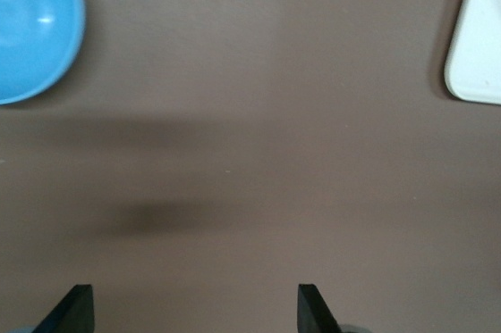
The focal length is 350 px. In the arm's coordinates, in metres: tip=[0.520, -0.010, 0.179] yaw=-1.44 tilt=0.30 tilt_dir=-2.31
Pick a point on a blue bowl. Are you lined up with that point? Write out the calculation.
Blue bowl: pixel (7, 1)
Spot straight below the gripper: (170, 168)
Gap right in the picture ≈ -0.114 m
Gap up in the picture ≈ 0.148 m
Picture right, in the arm's axes = (cos(yaw), sin(yaw)) = (cos(-1.44), sin(-1.44)) = (0.130, -0.991)
Picture up, in the arm's axes = (-sin(yaw), cos(yaw)) = (0.991, 0.130)
Move = gap right × picture right + gap up × picture up = -0.114 × (0.130, -0.991) + 0.148 × (0.991, 0.130) = (0.132, 0.132) m
Goal = tip + move = (0.520, -0.010) + (0.132, 0.132) = (0.652, 0.122) m
Length of the move = √(0.132² + 0.132²) = 0.187 m
Lined up (within 0.02 m)? 0.187 ≥ 0.02, so no
